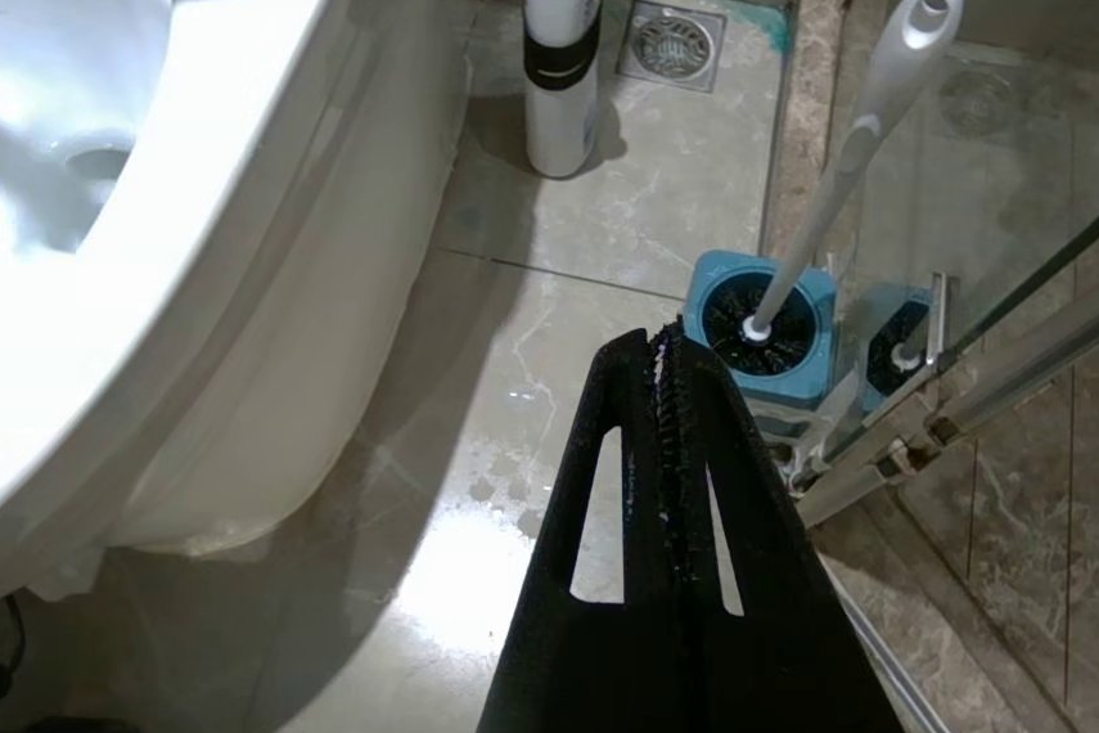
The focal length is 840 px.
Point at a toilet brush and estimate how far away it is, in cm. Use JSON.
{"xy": [760, 304], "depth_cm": 54.9}
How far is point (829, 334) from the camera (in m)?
0.556
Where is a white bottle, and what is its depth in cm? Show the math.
Location: (561, 91)
Edges: (525, 56), (597, 56)
Size in the image = 597 - 525 = 72 px
Physical size ≈ 5.7 cm
Distance from the camera = focal length * physical size / size in the image = 840 * 5.7 / 72 = 66.5 cm
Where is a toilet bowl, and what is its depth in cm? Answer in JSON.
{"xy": [103, 136], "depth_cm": 54.2}
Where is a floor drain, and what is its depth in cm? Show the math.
Location: (675, 36)
Edges: (626, 34), (716, 54)
Size in the image = sqrt((716 - 626)^2 + (54 - 34)^2) = 92 px
Physical size ≈ 9.6 cm
Distance from the camera = focal length * physical size / size in the image = 840 * 9.6 / 92 = 87.7 cm
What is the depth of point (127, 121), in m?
0.531
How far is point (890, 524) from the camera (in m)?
0.680
